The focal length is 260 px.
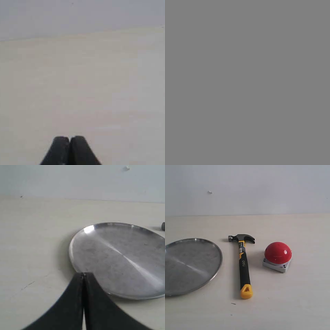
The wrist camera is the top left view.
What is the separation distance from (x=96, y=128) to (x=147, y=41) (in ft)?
1.065

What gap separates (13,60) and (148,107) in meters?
0.305

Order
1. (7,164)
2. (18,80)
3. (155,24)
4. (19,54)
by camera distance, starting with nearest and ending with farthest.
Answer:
(7,164) → (18,80) → (19,54) → (155,24)

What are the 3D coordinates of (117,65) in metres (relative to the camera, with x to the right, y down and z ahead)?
(0.070, -0.036, 0.542)

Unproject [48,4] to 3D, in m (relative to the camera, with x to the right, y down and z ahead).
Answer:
(-0.082, -0.188, 0.630)

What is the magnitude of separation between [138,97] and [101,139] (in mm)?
120

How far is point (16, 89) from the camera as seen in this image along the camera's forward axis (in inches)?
18.72

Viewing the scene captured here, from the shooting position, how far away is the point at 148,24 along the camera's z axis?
705 millimetres

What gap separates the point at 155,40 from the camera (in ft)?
2.094

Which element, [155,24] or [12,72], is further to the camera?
[155,24]

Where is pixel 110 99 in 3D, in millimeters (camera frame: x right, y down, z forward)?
(47, 28, 447)

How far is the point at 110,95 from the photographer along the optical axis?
457 millimetres

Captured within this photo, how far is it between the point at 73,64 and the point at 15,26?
206 mm

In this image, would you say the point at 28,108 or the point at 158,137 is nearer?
the point at 158,137

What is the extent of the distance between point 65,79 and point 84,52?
0.377ft

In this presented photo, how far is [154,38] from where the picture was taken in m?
0.644

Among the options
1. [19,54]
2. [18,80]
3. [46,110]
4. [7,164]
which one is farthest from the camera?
[19,54]

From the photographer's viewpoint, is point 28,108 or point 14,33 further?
point 14,33

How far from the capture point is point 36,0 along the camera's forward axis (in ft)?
2.038

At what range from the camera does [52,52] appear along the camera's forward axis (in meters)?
0.600

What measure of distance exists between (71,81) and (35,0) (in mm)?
248

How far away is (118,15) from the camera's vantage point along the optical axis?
2.221ft

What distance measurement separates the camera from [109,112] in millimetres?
418
